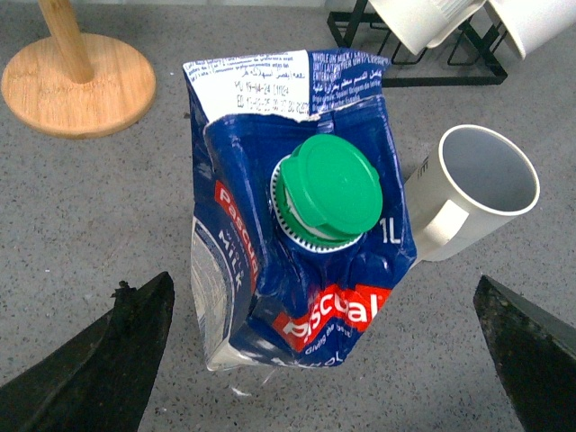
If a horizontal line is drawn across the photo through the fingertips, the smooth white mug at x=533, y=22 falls above it.
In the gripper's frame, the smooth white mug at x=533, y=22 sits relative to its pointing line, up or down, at 6 cm up.
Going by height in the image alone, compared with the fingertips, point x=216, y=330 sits lower.
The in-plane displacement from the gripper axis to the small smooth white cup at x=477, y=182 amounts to 16 cm to the right and 6 cm down.
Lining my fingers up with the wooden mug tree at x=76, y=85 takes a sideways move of 21 cm to the left.
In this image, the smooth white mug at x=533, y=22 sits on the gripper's right.
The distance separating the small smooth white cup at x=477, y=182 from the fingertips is 27 cm.
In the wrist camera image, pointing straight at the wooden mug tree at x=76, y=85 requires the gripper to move up.
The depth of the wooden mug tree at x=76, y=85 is 33 cm.
